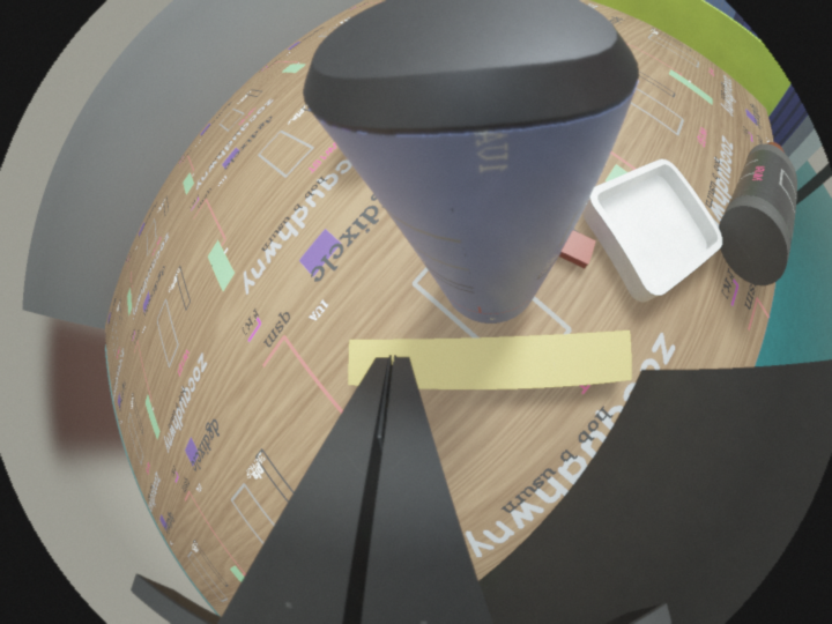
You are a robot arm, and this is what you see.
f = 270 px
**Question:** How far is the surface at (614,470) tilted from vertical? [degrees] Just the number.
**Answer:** 0

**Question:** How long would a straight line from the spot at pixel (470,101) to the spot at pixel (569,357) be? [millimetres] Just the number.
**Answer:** 125

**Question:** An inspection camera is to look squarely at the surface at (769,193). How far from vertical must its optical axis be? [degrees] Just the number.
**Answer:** 29

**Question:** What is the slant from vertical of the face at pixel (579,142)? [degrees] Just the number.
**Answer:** 0

